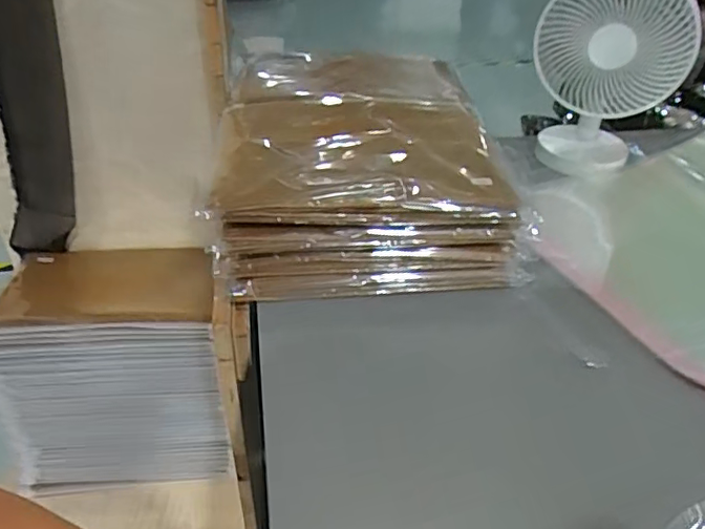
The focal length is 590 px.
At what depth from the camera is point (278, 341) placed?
22.56 inches

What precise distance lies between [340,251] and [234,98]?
0.847 ft

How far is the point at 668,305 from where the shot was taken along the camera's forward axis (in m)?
0.921

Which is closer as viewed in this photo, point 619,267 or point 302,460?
point 302,460

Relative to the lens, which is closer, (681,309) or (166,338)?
(166,338)

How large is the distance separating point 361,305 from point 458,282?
0.346ft

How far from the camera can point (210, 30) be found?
0.686m

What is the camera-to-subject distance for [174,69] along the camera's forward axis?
2.362ft

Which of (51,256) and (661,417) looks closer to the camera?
(661,417)

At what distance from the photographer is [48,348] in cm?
70.3

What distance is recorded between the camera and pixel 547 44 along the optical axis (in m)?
0.764

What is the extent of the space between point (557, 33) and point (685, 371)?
0.452 meters

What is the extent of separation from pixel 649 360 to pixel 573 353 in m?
0.066

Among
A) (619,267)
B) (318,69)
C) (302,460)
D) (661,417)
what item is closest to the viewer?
(661,417)

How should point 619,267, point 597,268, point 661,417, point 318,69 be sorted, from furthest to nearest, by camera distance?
point 619,267 > point 318,69 > point 597,268 > point 661,417

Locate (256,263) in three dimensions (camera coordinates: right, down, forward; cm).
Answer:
(-9.4, -0.1, 57.9)

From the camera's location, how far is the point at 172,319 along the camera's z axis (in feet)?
2.422

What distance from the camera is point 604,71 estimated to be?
746mm

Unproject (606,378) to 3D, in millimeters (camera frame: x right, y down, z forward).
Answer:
(232, 104, 538)

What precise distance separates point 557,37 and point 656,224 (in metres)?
0.315

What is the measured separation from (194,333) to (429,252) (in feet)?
1.033

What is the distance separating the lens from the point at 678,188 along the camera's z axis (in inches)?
33.38

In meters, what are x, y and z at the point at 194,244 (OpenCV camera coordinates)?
(-0.238, -0.031, 0.890)
